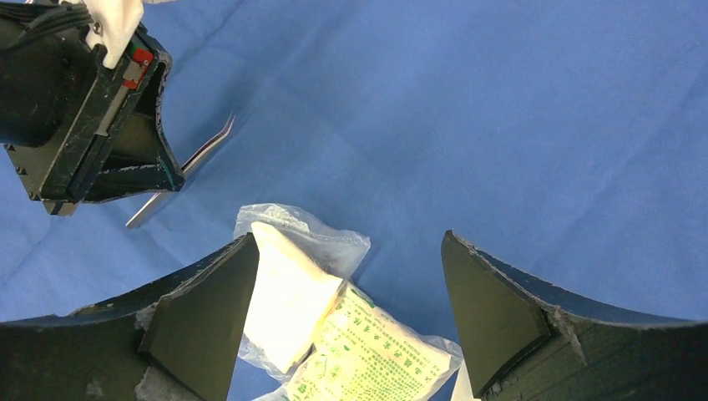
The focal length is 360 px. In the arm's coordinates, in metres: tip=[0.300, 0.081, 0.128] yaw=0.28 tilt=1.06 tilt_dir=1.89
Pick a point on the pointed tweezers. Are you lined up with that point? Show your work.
Pointed tweezers: pixel (199, 156)
Spot straight below the gripper: (360, 251)
Error right in the image: about -0.127 m
Error up in the image: about 0.075 m
Image right, in the arm's axes = (cos(yaw), sin(yaw)) = (cos(0.28), sin(0.28)) = (0.961, 0.276)
Image up, in the arm's axes = (-sin(yaw), cos(yaw)) = (-0.276, 0.961)
Move = error right * image right + error up * image up = -0.127 * (0.961, 0.276) + 0.075 * (-0.276, 0.961) = (-0.143, 0.037) m
New position = tip + move = (0.300, 0.081) + (-0.143, 0.037) = (0.157, 0.118) m
Length of the move = sqrt((-0.143)^2 + 0.037^2) = 0.148 m
Lined up (within 0.02 m)? 0.148 >= 0.02, so no
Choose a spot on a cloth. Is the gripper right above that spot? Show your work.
Cloth: pixel (493, 119)
Spot straight below the gripper: (360, 251)
Error right in the image: about 0.099 m
Error up in the image: about 0.098 m
Image right, in the arm's axes = (cos(yaw), sin(yaw)) = (cos(0.28), sin(0.28)) = (0.961, 0.276)
Image up, in the arm's axes = (-sin(yaw), cos(yaw)) = (-0.276, 0.961)
Move = error right * image right + error up * image up = 0.099 * (0.961, 0.276) + 0.098 * (-0.276, 0.961) = (0.068, 0.122) m
New position = tip + move = (0.300, 0.081) + (0.068, 0.122) = (0.368, 0.203) m
Length of the move = sqrt(0.068^2 + 0.122^2) = 0.140 m
Lined up (within 0.02 m)? 0.140 >= 0.02, so no
